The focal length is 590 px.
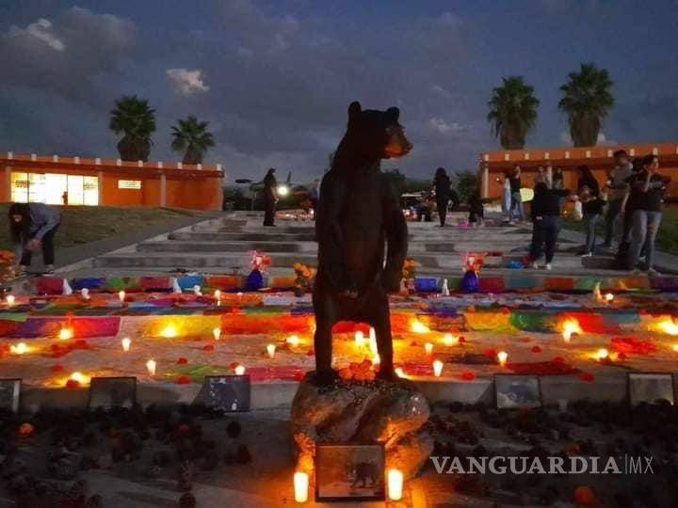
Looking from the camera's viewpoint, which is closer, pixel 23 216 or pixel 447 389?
pixel 447 389

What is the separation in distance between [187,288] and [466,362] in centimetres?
571

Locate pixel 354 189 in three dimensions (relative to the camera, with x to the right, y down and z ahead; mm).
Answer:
(98, -407, 3746)

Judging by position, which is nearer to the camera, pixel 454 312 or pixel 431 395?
pixel 431 395

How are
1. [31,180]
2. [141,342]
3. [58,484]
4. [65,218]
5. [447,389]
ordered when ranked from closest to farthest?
[58,484] < [447,389] < [141,342] < [65,218] < [31,180]

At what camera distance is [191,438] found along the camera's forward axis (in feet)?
13.1

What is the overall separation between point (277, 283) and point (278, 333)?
3070 mm

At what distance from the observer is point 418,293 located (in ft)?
31.6

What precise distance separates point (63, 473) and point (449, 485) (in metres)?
2.33

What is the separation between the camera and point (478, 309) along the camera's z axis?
7.70 meters

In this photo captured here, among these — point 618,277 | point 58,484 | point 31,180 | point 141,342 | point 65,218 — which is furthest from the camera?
point 31,180

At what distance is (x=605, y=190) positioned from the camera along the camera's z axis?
13.5 metres

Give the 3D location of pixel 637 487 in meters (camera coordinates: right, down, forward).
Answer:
(1.69, 1.33, 3.37)

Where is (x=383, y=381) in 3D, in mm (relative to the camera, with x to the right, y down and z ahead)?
(286, 816, 3793)

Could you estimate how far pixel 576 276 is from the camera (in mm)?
10711

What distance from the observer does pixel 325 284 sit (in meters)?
3.81

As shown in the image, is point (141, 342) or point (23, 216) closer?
point (141, 342)

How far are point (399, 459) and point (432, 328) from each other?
375cm

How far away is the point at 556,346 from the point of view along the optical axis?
6.44 metres

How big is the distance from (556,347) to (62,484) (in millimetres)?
4931

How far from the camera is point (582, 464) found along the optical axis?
12.2 feet

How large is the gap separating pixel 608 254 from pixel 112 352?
10.3m

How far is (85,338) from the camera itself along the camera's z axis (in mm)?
6766
